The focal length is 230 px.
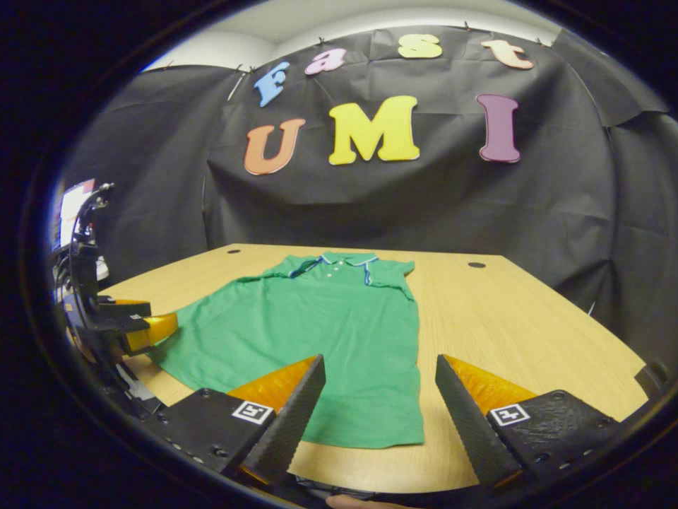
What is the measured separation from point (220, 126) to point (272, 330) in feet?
4.209

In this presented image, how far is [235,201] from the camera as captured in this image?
1.000 m

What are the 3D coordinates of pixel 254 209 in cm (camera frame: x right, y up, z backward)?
(-39.7, 23.1, -97.4)

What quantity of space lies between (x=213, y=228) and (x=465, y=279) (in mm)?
1148

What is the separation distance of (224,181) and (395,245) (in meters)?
0.904

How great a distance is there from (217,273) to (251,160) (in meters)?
0.670

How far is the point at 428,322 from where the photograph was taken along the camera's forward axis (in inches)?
12.03

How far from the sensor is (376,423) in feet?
0.468

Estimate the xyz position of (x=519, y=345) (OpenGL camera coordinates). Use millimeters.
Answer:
(233, -140, -204)

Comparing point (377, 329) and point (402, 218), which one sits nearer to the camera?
point (377, 329)

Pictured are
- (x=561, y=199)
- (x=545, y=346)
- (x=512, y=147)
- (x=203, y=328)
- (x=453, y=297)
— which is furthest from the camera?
(x=512, y=147)

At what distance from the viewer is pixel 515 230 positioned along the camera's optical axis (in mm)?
582

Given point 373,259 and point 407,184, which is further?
point 407,184

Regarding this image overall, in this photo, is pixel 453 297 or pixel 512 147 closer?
pixel 453 297

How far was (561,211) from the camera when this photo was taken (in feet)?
1.443

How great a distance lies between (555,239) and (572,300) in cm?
25.1

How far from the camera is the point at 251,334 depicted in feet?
0.973

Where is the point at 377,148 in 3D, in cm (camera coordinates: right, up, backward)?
(12.0, 43.5, -72.1)

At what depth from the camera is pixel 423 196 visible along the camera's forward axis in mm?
707

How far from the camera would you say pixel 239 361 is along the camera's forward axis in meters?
0.236

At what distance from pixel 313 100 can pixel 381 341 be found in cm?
107.1

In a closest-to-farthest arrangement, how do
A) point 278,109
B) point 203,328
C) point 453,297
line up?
point 203,328, point 453,297, point 278,109

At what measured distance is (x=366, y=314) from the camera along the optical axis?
343mm
